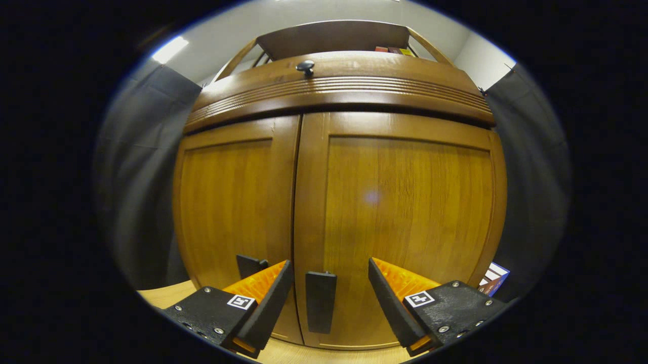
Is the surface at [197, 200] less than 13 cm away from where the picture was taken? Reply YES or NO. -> NO
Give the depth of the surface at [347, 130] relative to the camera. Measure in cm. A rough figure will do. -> 17 cm
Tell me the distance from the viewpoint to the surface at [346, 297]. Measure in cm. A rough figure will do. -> 15 cm
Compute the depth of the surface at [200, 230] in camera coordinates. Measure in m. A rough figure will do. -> 0.19 m
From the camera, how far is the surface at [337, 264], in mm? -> 160 mm
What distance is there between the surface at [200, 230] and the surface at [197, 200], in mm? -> 55 mm
